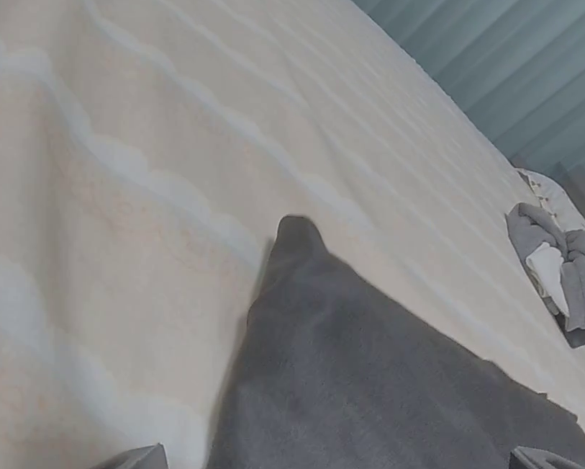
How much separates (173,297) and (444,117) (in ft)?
2.53

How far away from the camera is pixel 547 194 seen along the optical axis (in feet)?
3.67

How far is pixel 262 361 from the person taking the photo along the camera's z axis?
0.11 metres

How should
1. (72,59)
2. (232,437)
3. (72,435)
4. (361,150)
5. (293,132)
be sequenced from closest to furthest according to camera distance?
(72,435) → (232,437) → (72,59) → (293,132) → (361,150)

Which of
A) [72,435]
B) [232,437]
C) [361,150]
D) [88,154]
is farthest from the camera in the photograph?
[361,150]

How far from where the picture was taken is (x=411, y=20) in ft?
4.25

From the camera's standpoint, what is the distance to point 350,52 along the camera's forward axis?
1.639ft

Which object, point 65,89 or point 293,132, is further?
point 293,132

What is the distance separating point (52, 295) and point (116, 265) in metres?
0.02

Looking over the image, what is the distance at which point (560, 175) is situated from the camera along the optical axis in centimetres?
152.6

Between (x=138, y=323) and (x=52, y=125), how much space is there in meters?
0.08

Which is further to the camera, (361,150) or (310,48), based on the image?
(310,48)

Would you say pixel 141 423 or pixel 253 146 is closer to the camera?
pixel 141 423

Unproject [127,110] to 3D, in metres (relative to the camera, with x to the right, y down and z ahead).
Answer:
(-0.071, -0.054, 0.154)

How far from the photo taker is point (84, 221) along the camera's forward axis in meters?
0.11

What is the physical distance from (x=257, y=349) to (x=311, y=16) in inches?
20.33

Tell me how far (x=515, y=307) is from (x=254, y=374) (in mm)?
320

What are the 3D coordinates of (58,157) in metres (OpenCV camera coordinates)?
(-0.081, -0.028, 0.119)

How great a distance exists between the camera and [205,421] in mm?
95

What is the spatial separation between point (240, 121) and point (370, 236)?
0.324 feet

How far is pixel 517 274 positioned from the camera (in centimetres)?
40.3

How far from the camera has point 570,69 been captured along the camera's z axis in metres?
1.23

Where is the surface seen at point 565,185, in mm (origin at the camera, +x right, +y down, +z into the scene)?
(1264, -261, 1474)
